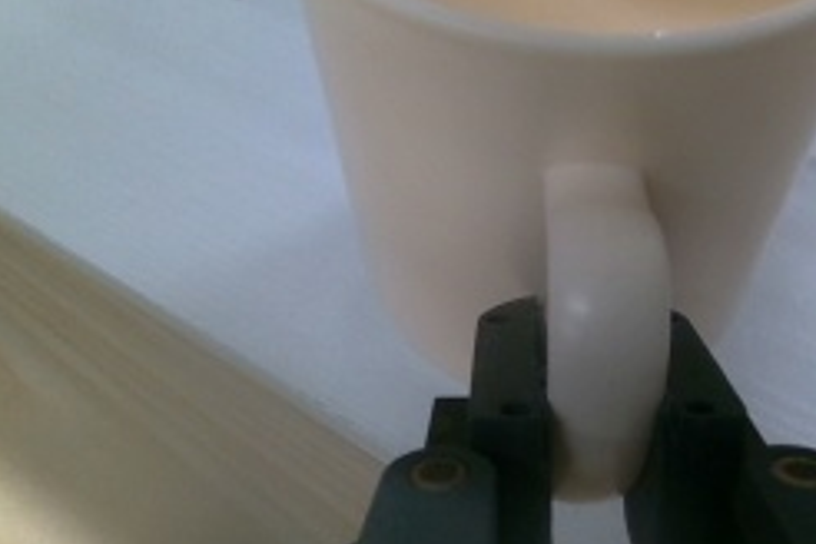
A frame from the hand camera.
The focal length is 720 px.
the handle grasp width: 1.2 cm
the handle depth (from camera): 7.2 cm
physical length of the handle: 3.8 cm
